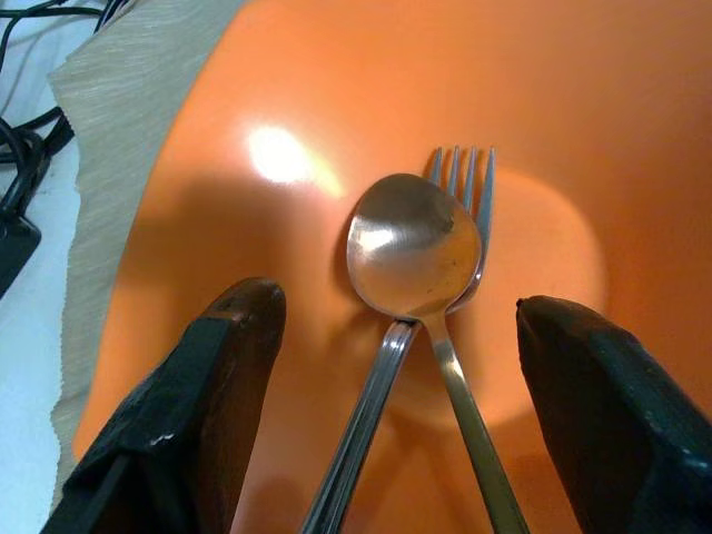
**From the camera, how far is the fork located at x=467, y=179? Round it. Answer in a sentence.**
I'd say 6 inches.

**Report the depth value at the metal spoon located at x=411, y=250. Round it. Tell me briefly.**
Roughly 5 inches.

**which is nearer, the spot at x=104, y=126 or the spot at x=156, y=184
Tell me briefly.**
The spot at x=156, y=184, it seems.

**Distance between the fork located at x=467, y=179 and the spot at x=156, y=184 please
Round it. Tell me briefly.**
Estimated: 4 inches.

**How far is the spot at x=561, y=245 from me, looking through this camera? Round it. Answer in a sentence.**
It's roughly 6 inches from the lens.

**In terms of distance from the camera, by what margin does the spot at x=92, y=83 exceed the spot at x=260, y=396? Round it. Answer in a sentence.**
The spot at x=92, y=83 sits 8 inches further back.

